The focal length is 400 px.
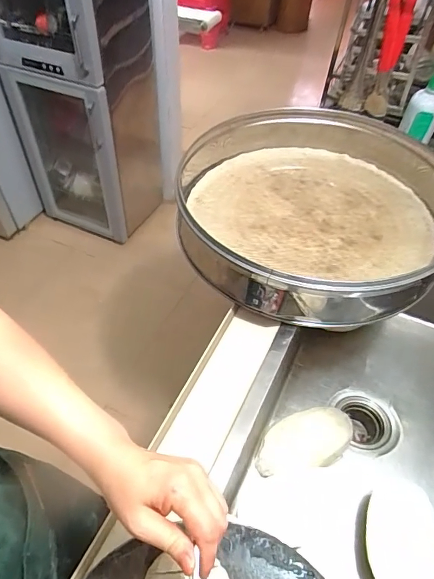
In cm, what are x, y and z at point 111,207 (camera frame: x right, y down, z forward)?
(-46.6, -35.3, 178.3)

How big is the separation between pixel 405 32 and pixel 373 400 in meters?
0.67

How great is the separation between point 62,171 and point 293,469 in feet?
5.58

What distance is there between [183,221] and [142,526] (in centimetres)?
51.4

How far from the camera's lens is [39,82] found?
148.2 centimetres

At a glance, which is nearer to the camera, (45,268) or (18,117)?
(18,117)

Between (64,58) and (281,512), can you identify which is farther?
(64,58)

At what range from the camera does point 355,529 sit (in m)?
0.64

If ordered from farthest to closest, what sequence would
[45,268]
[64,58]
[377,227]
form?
[45,268] → [64,58] → [377,227]

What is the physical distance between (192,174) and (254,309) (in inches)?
14.72

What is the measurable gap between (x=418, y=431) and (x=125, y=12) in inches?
96.40

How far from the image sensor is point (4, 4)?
1.49 m

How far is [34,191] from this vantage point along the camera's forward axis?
1878 mm

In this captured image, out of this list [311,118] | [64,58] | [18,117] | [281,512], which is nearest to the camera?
[281,512]

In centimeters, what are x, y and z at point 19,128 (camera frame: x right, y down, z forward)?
(-82.2, -66.0, 169.3)

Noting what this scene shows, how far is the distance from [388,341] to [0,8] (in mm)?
1696

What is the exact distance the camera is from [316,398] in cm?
80.8

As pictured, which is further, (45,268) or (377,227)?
(45,268)

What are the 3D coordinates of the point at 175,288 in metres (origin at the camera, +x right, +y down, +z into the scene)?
(-0.173, 0.000, 1.668)

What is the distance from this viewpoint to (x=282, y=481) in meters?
0.68

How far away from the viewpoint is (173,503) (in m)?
0.29

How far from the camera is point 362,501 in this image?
2.192 feet

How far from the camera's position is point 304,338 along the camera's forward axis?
887 millimetres
